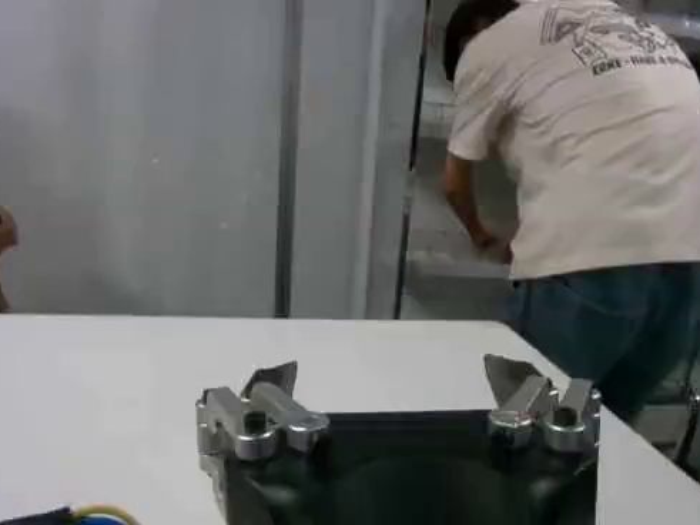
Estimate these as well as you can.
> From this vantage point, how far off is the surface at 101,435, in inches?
14.5 in
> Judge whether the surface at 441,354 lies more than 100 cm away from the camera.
No
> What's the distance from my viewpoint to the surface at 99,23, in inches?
63.9 in
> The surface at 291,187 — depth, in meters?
1.804 m
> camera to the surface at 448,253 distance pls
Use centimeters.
133.6 cm
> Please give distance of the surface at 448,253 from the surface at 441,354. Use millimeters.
814 mm
